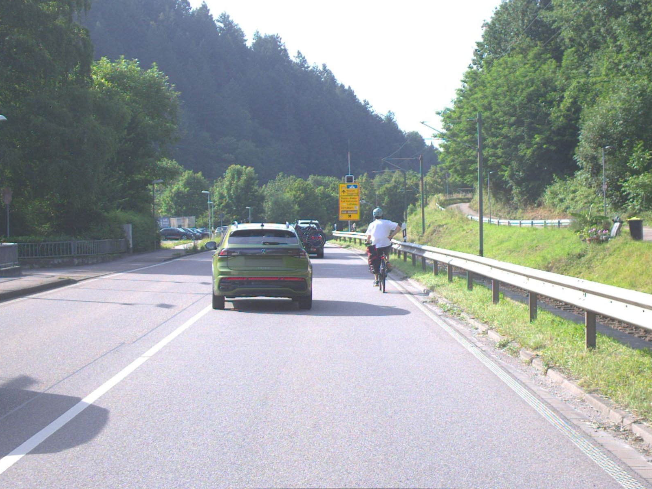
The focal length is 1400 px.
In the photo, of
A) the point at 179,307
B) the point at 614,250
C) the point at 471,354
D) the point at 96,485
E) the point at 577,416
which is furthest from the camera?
the point at 614,250

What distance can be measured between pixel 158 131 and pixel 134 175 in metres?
4.44

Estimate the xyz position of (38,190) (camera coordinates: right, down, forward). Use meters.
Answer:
(-10.51, -1.94, 51.11)

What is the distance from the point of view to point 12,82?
4971 cm

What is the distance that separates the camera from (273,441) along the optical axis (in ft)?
32.0

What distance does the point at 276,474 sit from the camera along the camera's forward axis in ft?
27.9

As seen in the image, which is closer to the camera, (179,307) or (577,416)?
(577,416)

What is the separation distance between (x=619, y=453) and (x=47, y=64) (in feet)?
143

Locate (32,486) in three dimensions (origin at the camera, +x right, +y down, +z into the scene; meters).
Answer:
(-1.66, 1.37, 7.95)

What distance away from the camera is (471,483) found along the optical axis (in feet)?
26.7

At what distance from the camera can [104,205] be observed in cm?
5750

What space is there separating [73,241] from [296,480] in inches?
1705

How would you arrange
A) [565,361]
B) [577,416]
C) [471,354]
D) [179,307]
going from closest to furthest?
1. [577,416]
2. [565,361]
3. [471,354]
4. [179,307]

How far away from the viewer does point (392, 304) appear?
84.3 ft

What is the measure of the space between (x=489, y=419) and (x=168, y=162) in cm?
6207

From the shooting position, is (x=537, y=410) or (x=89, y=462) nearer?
(x=89, y=462)

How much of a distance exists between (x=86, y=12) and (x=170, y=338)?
3669 centimetres

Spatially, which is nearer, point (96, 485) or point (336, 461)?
point (96, 485)

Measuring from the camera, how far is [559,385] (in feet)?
43.1

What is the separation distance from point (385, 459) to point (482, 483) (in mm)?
1061

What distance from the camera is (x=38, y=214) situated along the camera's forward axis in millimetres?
52834

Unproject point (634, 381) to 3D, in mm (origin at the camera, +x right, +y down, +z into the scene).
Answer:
(2599, 1150, 11746)

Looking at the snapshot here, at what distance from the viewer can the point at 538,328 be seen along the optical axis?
17480 mm
